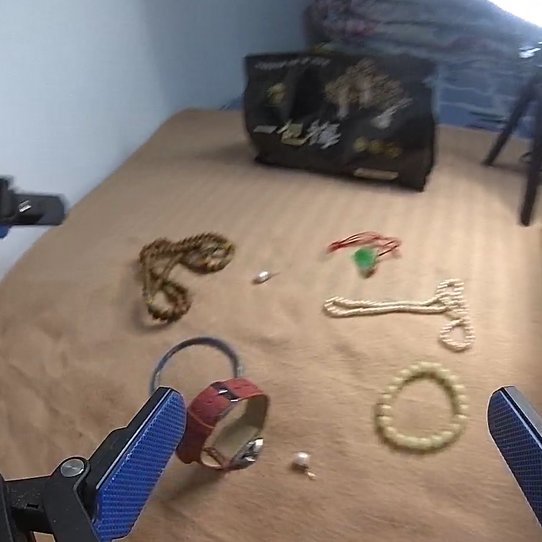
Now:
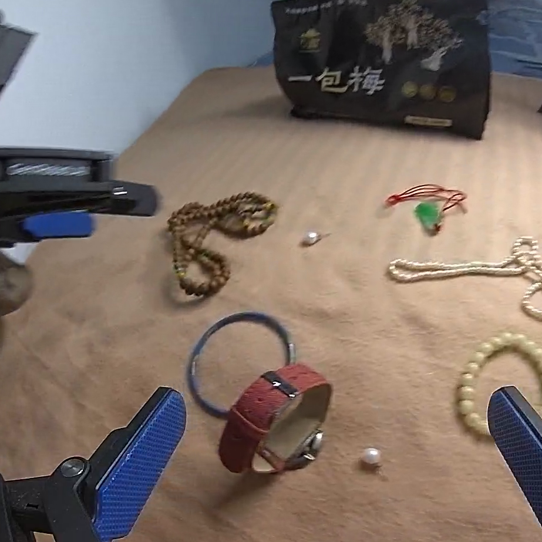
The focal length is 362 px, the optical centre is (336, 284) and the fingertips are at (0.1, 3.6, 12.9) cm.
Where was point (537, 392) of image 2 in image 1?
[448, 412]
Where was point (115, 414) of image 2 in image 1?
[87, 419]
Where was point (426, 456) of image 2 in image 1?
[348, 461]
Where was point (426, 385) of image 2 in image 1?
[350, 403]
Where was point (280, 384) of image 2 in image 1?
[226, 392]
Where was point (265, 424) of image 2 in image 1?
[212, 422]
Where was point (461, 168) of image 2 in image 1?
[401, 217]
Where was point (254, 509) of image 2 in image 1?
[202, 502]
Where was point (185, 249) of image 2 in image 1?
[153, 280]
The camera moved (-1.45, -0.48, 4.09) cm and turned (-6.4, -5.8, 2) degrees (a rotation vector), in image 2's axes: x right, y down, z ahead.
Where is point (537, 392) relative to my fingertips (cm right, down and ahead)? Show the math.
In image 1: (448, 412)
Lens distortion: too large to triangulate
Depth: about 17.1 cm
Right of the camera: about 11.0 cm
Down from the camera: about 6.0 cm
Offset = (right, down, depth) - fingertips = (11.0, 6.0, 17.1) - (0.1, 3.6, 12.9) = (10.9, 2.4, 4.2) cm
Is that point where the fingertips would close? no
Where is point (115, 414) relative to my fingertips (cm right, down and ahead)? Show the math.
In image 1: (87, 419)
Lens distortion: too large to triangulate
Depth: about 20.2 cm
Right of the camera: about -15.1 cm
Down from the camera: about 8.9 cm
Offset = (right, down, depth) - fingertips = (-15.1, 8.9, 20.2) - (0.1, 3.6, 12.9) = (-15.2, 5.3, 7.3) cm
Is that point where the fingertips would close? no
